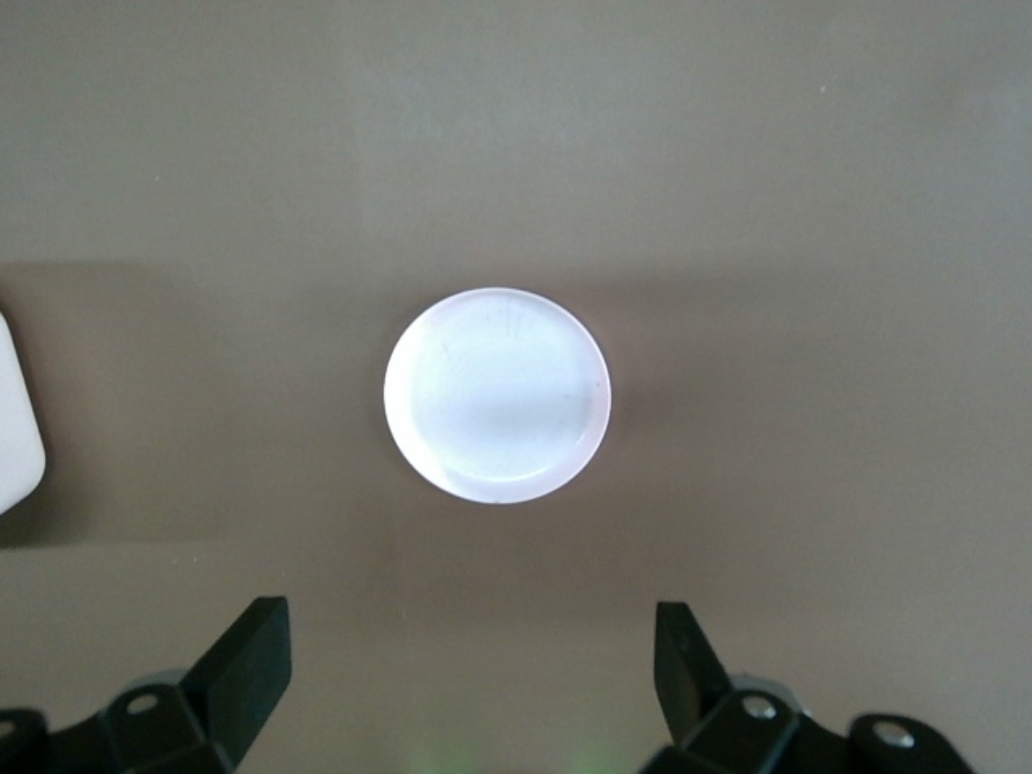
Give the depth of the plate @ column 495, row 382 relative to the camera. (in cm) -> 52.0 cm.
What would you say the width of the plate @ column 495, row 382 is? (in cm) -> 18.5 cm.
